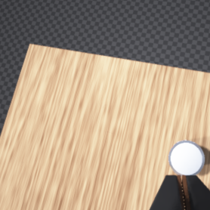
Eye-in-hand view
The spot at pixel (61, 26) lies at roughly 1.464 m from the camera.
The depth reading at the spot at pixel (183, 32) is 1.182 m.
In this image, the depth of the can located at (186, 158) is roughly 0.284 m.
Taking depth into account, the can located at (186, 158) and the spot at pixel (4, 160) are 0.424 m apart.
